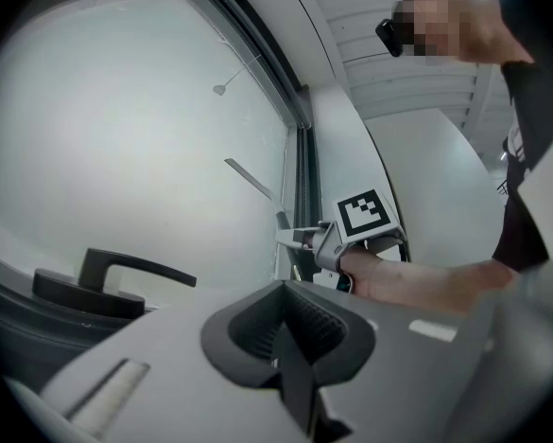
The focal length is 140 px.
Operator: What's the depth to the squeegee blade at pixel column 249, row 179, in meters?
Robot: 0.319 meters
Operator: From this vantage point, how far off is the spot at pixel column 237, row 257, in meters?
Robot: 0.278 meters
Operator: What is the true 3D distance from the squeegee blade at pixel column 249, row 179 to the spot at pixel column 288, row 239, in meters?
Robot: 0.178 meters
Operator: the depth at the spot at pixel column 333, row 244, in meters?
Robot: 0.158 meters
Operator: The spot at pixel column 183, row 271 — depth, in meters?
Robot: 0.183 meters
Operator: I want the one farther from the camera, the spot at pixel column 352, row 164 or the spot at pixel column 196, row 128.
Robot: the spot at pixel column 352, row 164
Operator: For this image, determine the depth of the spot at pixel column 219, row 181. I need it in meters.
Robot: 0.262 meters
